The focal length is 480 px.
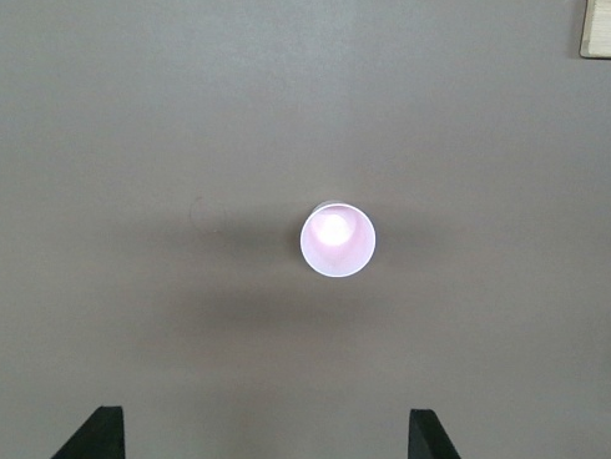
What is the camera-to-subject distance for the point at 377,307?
23.39 inches

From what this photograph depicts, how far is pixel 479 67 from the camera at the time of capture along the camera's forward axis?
531 millimetres

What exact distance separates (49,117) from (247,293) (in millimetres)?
297

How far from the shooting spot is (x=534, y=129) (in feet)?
1.800

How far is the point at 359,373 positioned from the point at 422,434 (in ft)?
1.645

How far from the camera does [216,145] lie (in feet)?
1.775

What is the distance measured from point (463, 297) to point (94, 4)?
20.92 inches

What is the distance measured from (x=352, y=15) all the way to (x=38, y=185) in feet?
1.301

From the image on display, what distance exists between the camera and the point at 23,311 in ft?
1.902

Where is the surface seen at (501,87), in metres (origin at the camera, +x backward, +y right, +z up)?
(-0.537, 0.217, 0.156)

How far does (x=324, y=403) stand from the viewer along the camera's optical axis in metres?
0.624

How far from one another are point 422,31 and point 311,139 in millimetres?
164

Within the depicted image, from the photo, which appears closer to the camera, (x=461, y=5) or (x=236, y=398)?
(x=461, y=5)

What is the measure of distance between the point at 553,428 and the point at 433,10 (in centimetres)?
55.2

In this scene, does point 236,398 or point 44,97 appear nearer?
point 44,97

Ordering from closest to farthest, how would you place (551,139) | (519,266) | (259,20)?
(259,20), (551,139), (519,266)

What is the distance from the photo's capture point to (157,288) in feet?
1.899

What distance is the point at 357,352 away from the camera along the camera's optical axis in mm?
608

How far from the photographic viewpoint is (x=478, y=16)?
0.518 meters

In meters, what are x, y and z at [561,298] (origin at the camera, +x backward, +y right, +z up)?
(-0.599, 0.318, -0.086)

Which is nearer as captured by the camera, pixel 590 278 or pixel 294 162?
pixel 294 162

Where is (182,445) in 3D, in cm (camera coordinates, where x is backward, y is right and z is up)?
(-63.2, -16.3, -28.8)

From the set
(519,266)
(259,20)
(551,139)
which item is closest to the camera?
(259,20)
